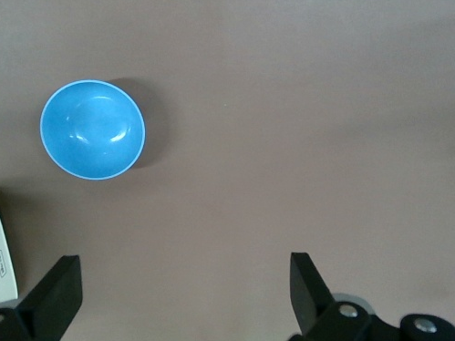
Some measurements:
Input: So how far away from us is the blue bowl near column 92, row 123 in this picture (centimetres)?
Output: 49.7 cm from the camera.
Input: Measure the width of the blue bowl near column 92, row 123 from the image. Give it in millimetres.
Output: 133 mm wide.
